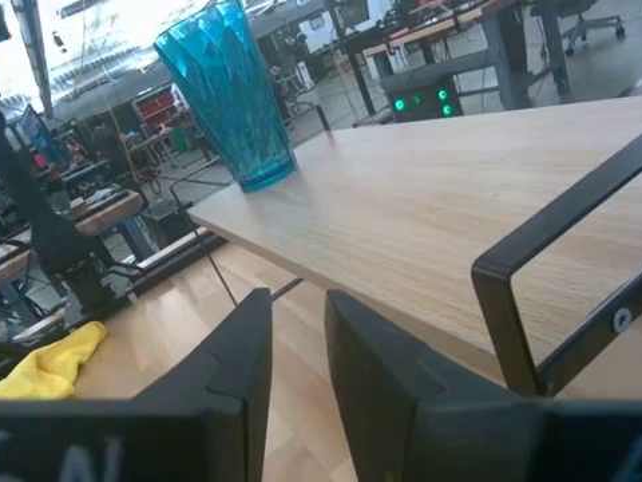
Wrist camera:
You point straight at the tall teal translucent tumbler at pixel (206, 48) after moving 6.1 cm left and 7.8 cm up.
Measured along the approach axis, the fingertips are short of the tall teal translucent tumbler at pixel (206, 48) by 31.5 cm.
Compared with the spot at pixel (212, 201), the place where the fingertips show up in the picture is lower.
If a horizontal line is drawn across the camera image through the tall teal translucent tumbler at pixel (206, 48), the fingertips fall below it.
